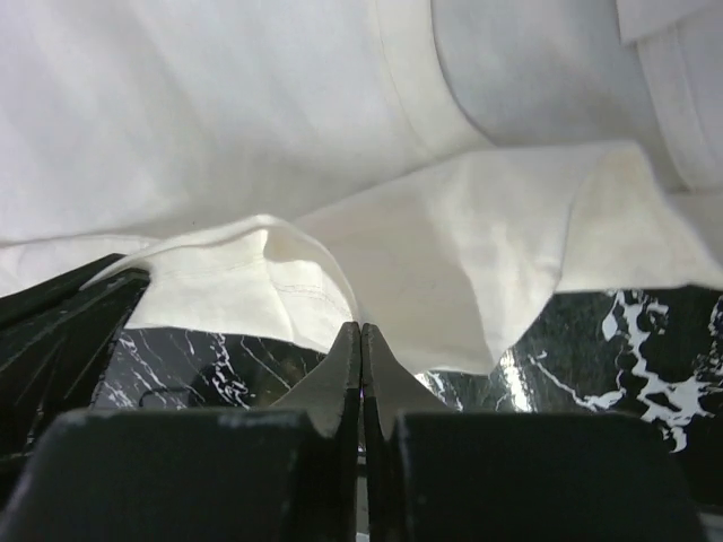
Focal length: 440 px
> How far does the camera sit from pixel (489,270)?
about 202mm
> Has pixel (59,127) got more than 550mm of space between it and the camera?
no
> From where this photo was taken, how far away is pixel (27,145)?
about 318mm
> How far does the camera sit from pixel (110,150)?
about 284mm
> dist pixel (489,270) to pixel (27,145)?
about 337mm
> Of the two, pixel (329,153) and pixel (201,392), which one is farther back?
pixel (201,392)
> So how far away from us is pixel (397,233) in this picture?
about 221mm
